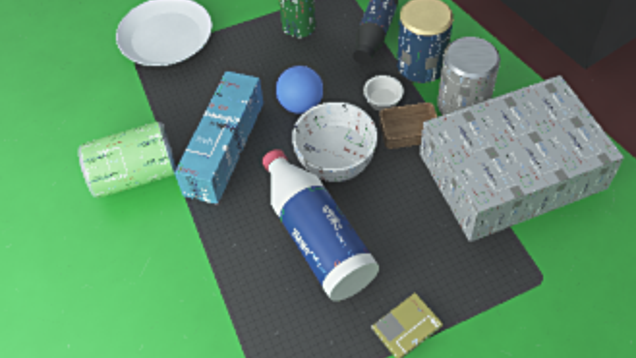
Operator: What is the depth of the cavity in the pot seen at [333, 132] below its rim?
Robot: 0.038 m
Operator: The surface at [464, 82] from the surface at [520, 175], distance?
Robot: 0.145 m
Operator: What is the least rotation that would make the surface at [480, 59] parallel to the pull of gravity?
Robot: 90°
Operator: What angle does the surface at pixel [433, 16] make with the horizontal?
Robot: 0°
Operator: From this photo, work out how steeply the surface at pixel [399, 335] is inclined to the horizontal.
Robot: 1°
